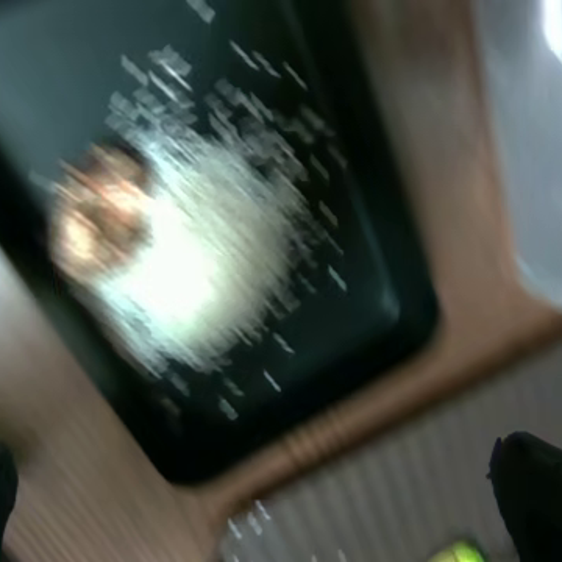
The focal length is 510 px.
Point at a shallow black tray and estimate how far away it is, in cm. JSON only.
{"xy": [3, 69], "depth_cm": 22.7}
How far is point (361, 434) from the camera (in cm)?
36.7
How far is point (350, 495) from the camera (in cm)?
38.4
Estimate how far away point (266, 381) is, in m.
0.325
